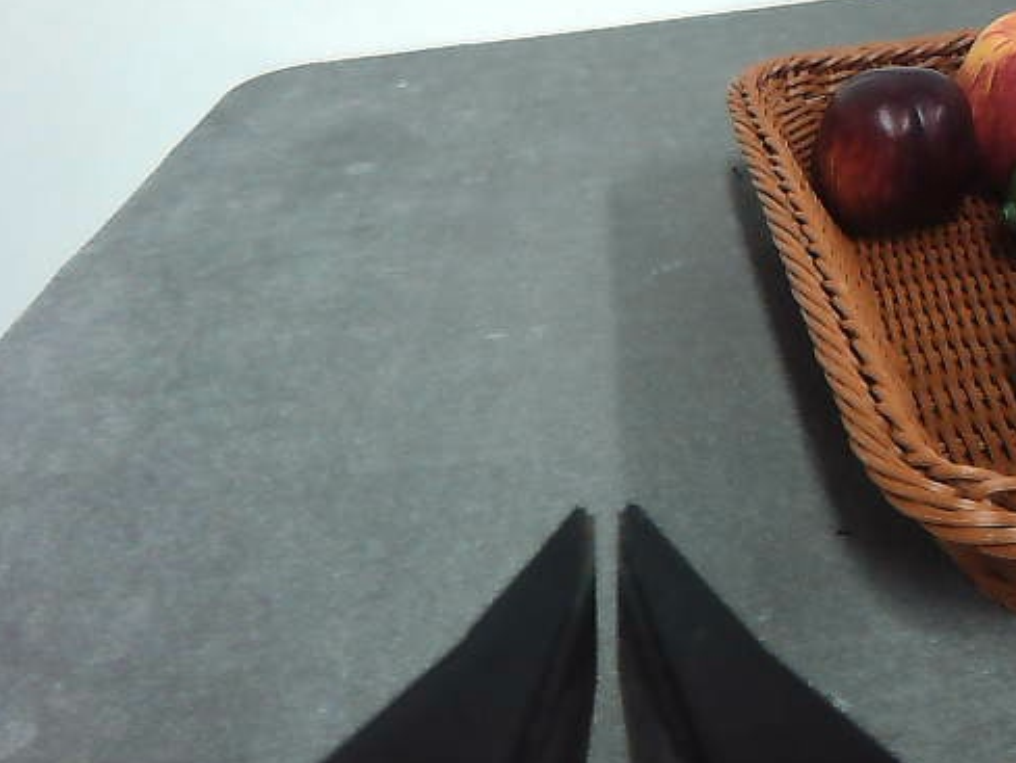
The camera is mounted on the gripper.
Which way sideways should the red fruit at (894, 152) move so that it sits halfway across the photo horizontally?
left

To get the wicker basket at (913, 317) onto the red fruit at (894, 152), is the required image direction down or up?
up

Would the robot find the red fruit at (894, 152) too wide for its fingers, which open to 10cm? Reply YES or NO.
NO

Which way must the wicker basket at (913, 317) move to be centred horizontally in the photo, right or left?
left

